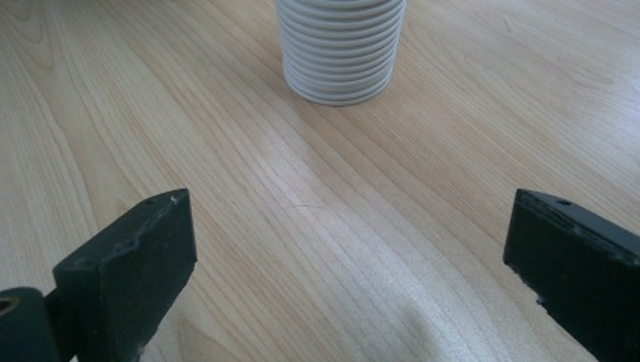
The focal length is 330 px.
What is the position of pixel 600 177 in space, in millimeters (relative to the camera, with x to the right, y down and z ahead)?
(150, -2, 173)

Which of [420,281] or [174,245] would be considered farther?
[420,281]

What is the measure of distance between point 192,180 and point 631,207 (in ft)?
0.745

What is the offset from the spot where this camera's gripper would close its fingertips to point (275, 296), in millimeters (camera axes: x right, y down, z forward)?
(-28, 43, 33)

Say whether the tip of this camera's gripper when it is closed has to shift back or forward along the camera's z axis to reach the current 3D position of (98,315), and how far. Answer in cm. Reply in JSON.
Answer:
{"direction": "back", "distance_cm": 5.4}

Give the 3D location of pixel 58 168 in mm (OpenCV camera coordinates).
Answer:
(-149, -8, 186)

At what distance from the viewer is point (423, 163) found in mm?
180

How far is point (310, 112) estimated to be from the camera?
0.203 metres

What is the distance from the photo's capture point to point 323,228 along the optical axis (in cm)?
16.2

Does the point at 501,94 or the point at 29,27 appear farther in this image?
the point at 29,27

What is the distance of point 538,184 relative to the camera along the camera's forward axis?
172mm

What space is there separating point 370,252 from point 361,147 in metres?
0.063

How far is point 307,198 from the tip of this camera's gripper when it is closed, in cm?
6.0

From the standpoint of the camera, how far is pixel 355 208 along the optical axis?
167mm

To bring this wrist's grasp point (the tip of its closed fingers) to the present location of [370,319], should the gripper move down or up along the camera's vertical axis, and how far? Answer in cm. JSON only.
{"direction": "down", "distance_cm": 5.0}

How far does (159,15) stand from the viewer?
264 millimetres

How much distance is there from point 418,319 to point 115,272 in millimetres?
120

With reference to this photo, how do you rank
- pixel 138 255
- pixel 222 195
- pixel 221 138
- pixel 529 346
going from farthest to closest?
pixel 221 138, pixel 222 195, pixel 529 346, pixel 138 255

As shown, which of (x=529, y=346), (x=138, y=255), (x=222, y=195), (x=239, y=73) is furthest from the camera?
(x=239, y=73)

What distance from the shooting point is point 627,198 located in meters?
0.166

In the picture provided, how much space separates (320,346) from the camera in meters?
0.134

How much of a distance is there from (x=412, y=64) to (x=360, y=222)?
0.414 feet

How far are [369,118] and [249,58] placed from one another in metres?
0.099

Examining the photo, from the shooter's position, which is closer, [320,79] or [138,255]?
[138,255]

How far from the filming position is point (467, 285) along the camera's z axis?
145mm

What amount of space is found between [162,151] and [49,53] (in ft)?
0.473

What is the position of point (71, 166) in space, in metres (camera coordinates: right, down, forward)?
(-0.141, -0.009, 0.186)
